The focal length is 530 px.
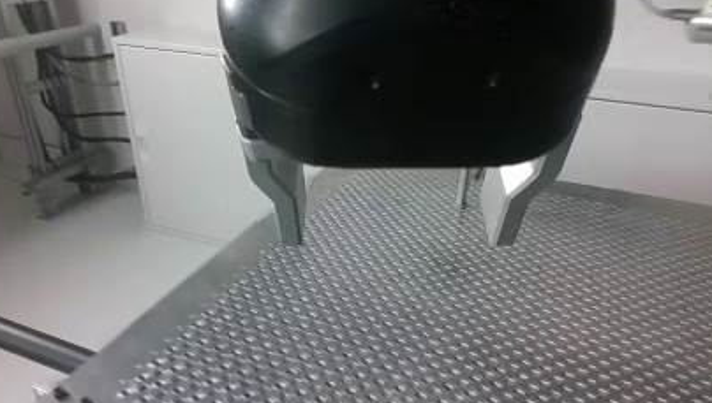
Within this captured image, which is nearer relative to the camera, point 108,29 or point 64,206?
point 108,29

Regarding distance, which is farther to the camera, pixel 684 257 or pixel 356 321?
pixel 684 257

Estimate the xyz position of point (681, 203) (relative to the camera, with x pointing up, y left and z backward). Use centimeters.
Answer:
(-0.3, -50.6, -83.8)

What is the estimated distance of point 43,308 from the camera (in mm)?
1675

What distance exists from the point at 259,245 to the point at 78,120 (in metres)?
1.85

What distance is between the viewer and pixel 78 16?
6.678 feet

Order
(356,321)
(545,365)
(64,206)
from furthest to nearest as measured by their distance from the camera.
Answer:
(64,206)
(356,321)
(545,365)

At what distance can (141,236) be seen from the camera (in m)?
2.06

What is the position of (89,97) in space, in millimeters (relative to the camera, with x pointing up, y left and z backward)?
(412, 1060, -2145)

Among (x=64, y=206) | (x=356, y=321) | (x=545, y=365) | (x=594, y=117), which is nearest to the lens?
(x=545, y=365)

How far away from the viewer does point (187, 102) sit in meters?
1.74

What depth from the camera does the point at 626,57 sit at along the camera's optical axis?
1.42m

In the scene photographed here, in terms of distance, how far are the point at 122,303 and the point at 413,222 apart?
1284 millimetres

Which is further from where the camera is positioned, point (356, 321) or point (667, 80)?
point (667, 80)

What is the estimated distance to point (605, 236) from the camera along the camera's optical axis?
29.08 inches

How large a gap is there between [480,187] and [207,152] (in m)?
1.17

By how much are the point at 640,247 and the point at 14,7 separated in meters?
2.12

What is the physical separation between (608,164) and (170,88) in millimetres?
1320

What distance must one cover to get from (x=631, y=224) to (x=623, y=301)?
205 mm

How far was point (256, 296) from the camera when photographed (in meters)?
0.60

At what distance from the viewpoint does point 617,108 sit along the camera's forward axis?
1.24 meters

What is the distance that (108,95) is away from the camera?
2.11 m

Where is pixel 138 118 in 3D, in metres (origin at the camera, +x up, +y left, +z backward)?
(0.286, 0.752, -1.863)
